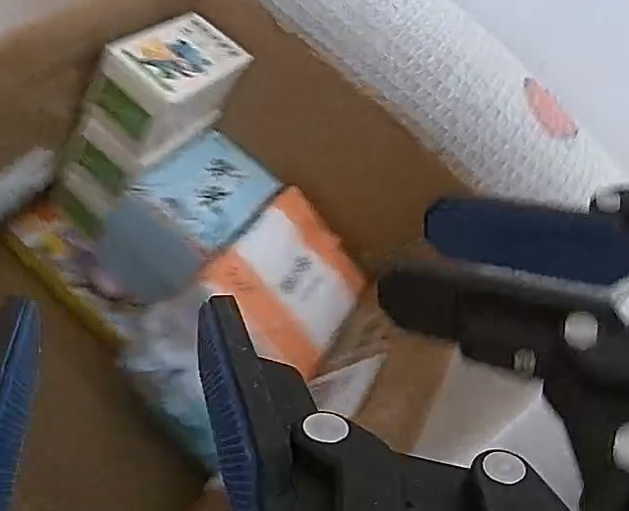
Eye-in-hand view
How far into the scene is pixel (x=102, y=34), counting from the camera, in mm? ~303 mm.
Pixel (x=518, y=47) and pixel (x=298, y=140): which is further from the camera? Pixel (x=518, y=47).
Which is more close to camera, pixel (x=237, y=416) or pixel (x=40, y=182)? Pixel (x=237, y=416).
